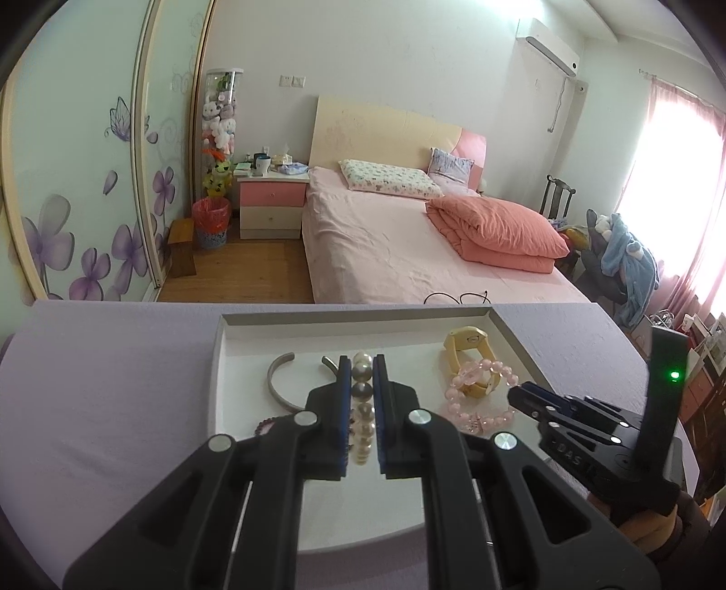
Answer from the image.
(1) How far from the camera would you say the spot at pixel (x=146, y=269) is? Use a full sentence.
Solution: The depth of the spot at pixel (x=146, y=269) is 112 cm.
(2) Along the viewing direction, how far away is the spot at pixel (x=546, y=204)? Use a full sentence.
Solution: Measured from the camera, the spot at pixel (x=546, y=204) is 225 cm away.
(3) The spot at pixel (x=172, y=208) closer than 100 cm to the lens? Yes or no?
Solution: No
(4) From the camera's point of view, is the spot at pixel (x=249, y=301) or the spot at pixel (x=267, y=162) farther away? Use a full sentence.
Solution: Between the spot at pixel (x=267, y=162) and the spot at pixel (x=249, y=301), the one lying at greater depth is the spot at pixel (x=267, y=162).
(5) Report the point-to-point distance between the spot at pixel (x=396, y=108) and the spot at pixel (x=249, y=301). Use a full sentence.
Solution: The segment joining the spot at pixel (x=396, y=108) and the spot at pixel (x=249, y=301) has a length of 173 cm.
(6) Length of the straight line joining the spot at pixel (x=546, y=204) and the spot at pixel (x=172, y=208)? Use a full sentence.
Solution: The actual distance between the spot at pixel (x=546, y=204) and the spot at pixel (x=172, y=208) is close to 318 cm.
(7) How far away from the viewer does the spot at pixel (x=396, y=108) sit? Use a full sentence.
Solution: The spot at pixel (x=396, y=108) appears at a camera distance of 177 cm.
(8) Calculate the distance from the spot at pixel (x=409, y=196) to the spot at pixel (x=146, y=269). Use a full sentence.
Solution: A string stretched from the spot at pixel (x=409, y=196) to the spot at pixel (x=146, y=269) would measure 163 cm.
